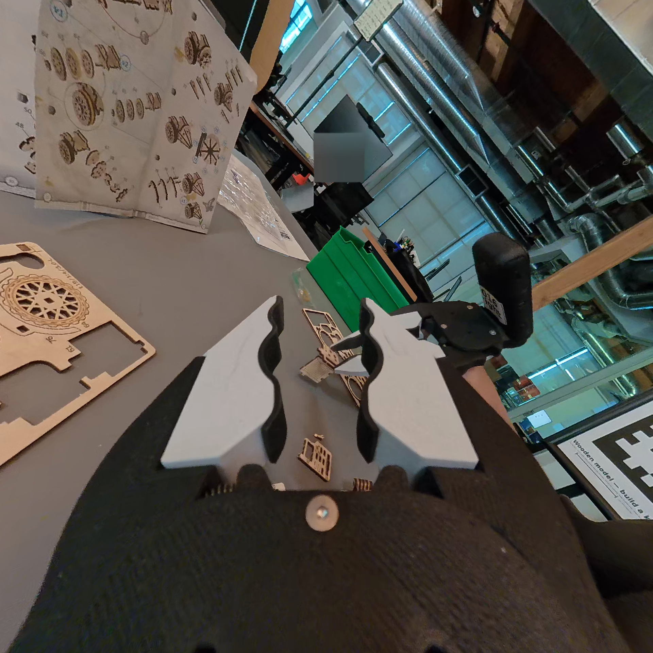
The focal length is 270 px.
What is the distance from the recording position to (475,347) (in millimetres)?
248

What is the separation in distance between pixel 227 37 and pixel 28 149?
0.17 metres

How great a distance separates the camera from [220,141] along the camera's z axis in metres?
0.27

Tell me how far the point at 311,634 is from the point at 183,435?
47 mm

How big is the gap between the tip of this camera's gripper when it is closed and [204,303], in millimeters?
145

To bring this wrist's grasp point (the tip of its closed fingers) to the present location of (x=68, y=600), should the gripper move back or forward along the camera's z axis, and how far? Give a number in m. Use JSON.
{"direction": "back", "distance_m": 0.109}

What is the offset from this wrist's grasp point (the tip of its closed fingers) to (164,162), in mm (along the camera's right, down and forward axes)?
(-141, -128, 84)

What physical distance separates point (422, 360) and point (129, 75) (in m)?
0.25

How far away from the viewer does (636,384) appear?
3681 millimetres

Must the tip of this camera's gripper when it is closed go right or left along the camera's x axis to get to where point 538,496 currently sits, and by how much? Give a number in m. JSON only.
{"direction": "right", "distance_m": 0.044}

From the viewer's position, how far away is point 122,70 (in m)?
0.17

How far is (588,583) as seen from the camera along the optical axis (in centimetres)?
4.5

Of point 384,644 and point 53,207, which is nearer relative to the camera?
point 384,644

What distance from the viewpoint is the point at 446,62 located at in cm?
388.3

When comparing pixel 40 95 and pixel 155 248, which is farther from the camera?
pixel 155 248

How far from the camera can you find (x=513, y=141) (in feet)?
12.40

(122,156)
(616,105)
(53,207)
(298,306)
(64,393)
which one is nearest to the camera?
(64,393)

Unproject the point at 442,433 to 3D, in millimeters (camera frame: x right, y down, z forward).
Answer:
(29, 27, 69)

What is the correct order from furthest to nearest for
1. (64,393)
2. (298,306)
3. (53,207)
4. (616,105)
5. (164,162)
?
(616,105) → (298,306) → (164,162) → (53,207) → (64,393)

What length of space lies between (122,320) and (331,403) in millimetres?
217

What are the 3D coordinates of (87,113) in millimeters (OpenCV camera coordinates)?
(-147, -131, 168)

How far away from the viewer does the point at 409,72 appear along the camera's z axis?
182.85 inches

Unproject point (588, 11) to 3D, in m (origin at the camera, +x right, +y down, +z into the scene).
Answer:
(1.644, -1.979, 1.720)

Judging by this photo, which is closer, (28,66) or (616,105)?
(28,66)

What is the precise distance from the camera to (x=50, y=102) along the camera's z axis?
5.87 inches

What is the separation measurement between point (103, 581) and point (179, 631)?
1.5 cm
